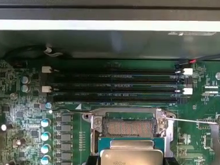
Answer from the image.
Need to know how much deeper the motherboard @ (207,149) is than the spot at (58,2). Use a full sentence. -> Behind the spot at (58,2), at a greater camera distance, sits the motherboard @ (207,149), by 5.7 inches.
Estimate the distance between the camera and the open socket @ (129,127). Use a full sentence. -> Seen from the camera, the open socket @ (129,127) lies at a depth of 9.8 inches.
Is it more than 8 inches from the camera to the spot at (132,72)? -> yes
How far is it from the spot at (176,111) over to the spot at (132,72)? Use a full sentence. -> The distance of the spot at (176,111) from the spot at (132,72) is about 2.6 inches.
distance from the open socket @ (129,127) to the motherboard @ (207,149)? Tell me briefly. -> Straight-line distance, the open socket @ (129,127) to the motherboard @ (207,149): 3.6 inches.
